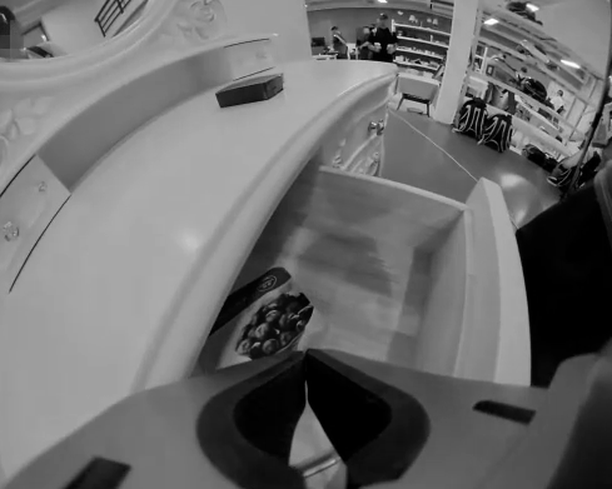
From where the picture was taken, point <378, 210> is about 19 cm away.
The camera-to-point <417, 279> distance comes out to 19 cm.
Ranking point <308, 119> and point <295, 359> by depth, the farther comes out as point <308, 119>.
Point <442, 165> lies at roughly 126 cm from the camera.
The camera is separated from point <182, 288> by 6 cm.
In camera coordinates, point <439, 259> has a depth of 18 cm.
